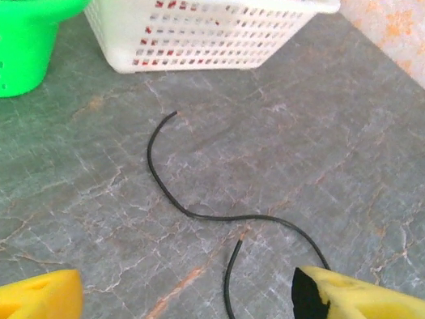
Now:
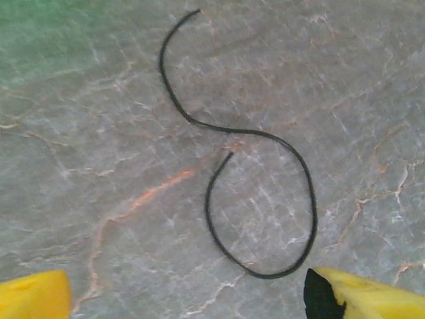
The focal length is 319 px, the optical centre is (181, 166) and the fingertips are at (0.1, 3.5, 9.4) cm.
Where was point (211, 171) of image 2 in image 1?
[223, 265]
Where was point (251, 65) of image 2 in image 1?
[233, 154]
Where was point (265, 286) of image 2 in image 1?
out of view
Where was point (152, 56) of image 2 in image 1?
[139, 158]
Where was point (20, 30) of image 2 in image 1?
[3, 150]
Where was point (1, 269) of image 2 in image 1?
out of view
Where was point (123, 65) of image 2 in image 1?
[112, 170]
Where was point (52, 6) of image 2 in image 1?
[35, 125]
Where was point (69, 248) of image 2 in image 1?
out of view
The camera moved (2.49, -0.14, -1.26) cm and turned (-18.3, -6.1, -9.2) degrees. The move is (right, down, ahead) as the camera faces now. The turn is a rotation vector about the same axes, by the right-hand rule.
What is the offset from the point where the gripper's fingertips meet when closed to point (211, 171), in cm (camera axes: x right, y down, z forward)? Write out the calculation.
In image 1: (223, 265)
Lens distortion: small
Without the rotation = (223, 265) rotated by (18.3, 6.1, 9.2) degrees = (247, 169)
Disparity in x = 247 - 211 = 36 px
Pixels from centre = 247 - 181 = 66 px
Depth = (focal length · move right - pixels from centre · move ahead) / disparity = (319 · 2.49 - 66 · (-1.26)) / 36 = (794.31 - (-83.16)) / 36 = 877.47 / 36 = 24.4 cm
Right of the camera = (x - centre x) · depth / focal length = (211 - 181) · 24.4 / 319 = 2.3 cm
Down from the camera = (y - centre y) · depth / focal length = (171 - 166) · 24.4 / 319 = 0.4 cm
Offset = (right, down, depth) - fingertips = (2.3, 0.4, 24.4) - (0.1, 3.5, 9.4) = (2.2, -3.1, 15.0) cm
If I closed now, would that point be between the fingertips? no
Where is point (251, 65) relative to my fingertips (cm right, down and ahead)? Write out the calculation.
In image 1: (233, 154)
Lens distortion: small
Without the rotation = (233, 154) rotated by (18.3, 6.1, 9.2) degrees = (283, 58)
Disparity in x = 283 - 251 = 32 px
Pixels from centre = 283 - 181 = 102 px
Depth = (focal length · move right - pixels from centre · move ahead) / disparity = (319 · 2.49 - 102 · (-1.26)) / 32 = (794.31 - (-128.52)) / 32 = 922.83 / 32 = 28.8 cm
Right of the camera = (x - centre x) · depth / focal length = (251 - 181) · 28.8 / 319 = 6.3 cm
Down from the camera = (y - centre y) · depth / focal length = (65 - 166) · 28.8 / 319 = -9.1 cm
Offset = (right, down, depth) - fingertips = (6.3, -9.1, 28.8) - (0.1, 3.5, 9.4) = (6.2, -12.6, 19.4) cm
If I closed now, would that point be between the fingertips? no
